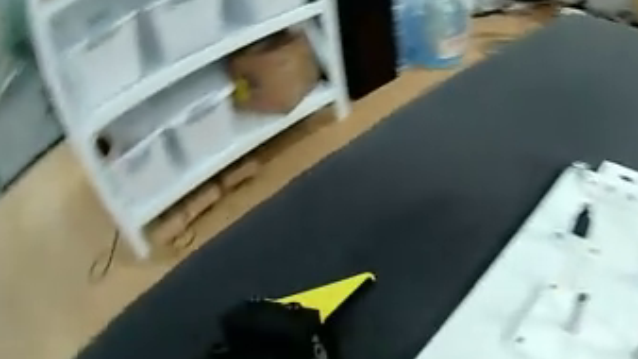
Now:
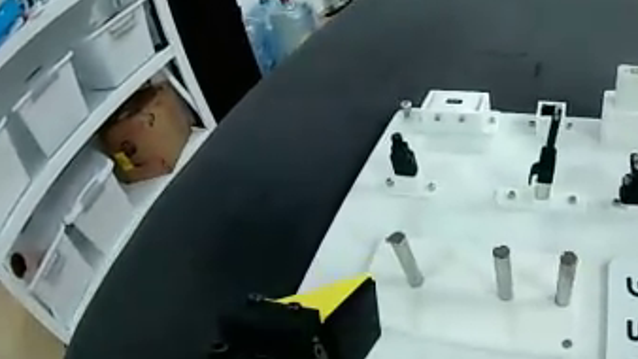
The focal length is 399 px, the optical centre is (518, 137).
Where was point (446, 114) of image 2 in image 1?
[617, 188]
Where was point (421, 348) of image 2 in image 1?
out of view
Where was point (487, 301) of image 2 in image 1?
[622, 358]
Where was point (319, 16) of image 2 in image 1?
[470, 14]
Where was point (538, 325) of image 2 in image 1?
out of view
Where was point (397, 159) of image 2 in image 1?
[578, 222]
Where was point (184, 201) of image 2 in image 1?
[344, 182]
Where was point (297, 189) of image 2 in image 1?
[468, 212]
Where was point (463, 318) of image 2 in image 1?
out of view
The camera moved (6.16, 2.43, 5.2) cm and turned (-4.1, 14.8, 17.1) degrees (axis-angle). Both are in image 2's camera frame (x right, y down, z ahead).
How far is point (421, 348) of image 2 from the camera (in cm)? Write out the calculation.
Match in image 1: out of view, so can't triangulate
Depth by eye ≈ 17.7 cm
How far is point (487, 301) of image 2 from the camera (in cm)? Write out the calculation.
Match in image 1: (622, 358)
Lens distortion: too large to triangulate
Depth by eye ≈ 19.7 cm
